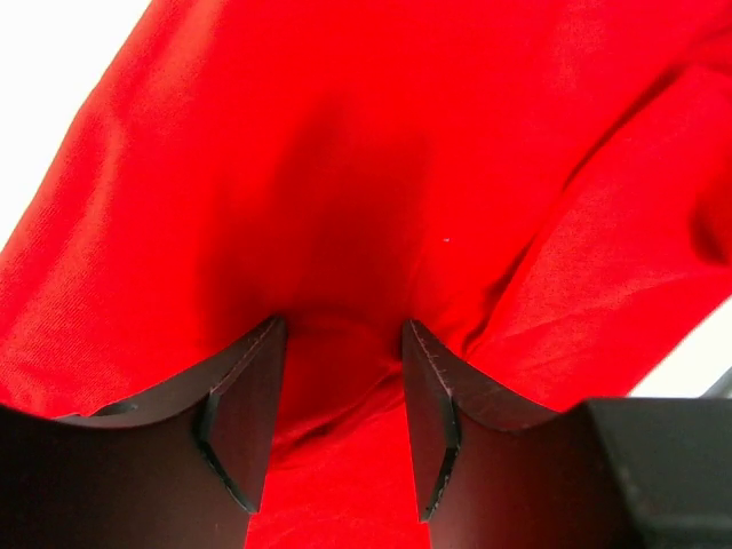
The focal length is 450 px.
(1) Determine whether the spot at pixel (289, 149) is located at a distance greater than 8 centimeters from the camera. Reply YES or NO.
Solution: YES
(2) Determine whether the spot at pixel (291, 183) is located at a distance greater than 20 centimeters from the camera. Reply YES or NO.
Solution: NO
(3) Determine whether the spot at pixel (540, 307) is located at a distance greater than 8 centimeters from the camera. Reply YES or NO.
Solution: YES
